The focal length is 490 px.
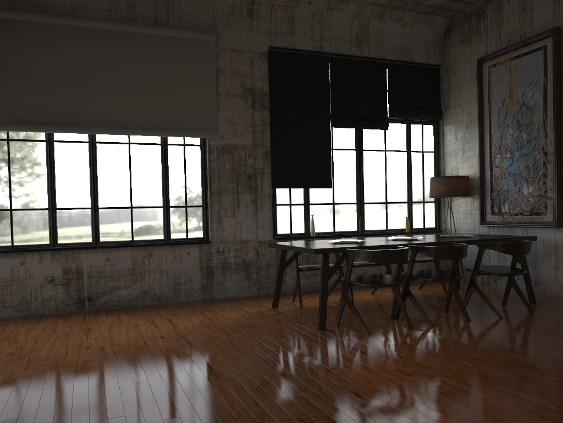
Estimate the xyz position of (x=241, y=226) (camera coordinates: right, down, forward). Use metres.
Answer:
(-0.71, -0.02, 8.51)

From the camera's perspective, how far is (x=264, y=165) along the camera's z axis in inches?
341

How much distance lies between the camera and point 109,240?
780 centimetres

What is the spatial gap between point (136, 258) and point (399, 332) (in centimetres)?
436

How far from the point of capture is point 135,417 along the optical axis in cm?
351

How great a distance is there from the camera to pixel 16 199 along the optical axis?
730 centimetres

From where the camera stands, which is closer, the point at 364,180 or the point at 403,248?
the point at 403,248

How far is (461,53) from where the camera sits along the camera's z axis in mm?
9563

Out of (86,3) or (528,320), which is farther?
(86,3)

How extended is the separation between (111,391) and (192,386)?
26.0 inches

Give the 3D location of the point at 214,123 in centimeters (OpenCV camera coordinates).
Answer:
(-113, -176, 825)

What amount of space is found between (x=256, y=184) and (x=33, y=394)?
17.4 feet

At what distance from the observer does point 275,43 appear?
8.69 meters

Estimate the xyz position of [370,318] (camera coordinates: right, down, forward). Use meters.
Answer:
(1.19, 1.22, 6.54)

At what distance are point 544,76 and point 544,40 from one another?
0.56 m

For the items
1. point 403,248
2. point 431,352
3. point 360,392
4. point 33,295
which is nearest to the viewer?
point 360,392

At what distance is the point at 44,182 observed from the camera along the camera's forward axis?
293 inches

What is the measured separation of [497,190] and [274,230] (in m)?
4.09

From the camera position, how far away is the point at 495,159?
28.8ft

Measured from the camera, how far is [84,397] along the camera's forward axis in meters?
3.93

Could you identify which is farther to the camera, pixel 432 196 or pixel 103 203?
pixel 432 196

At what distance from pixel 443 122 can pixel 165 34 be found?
5.76 meters

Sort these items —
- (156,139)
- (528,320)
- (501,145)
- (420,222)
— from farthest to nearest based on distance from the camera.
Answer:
(420,222)
(501,145)
(156,139)
(528,320)
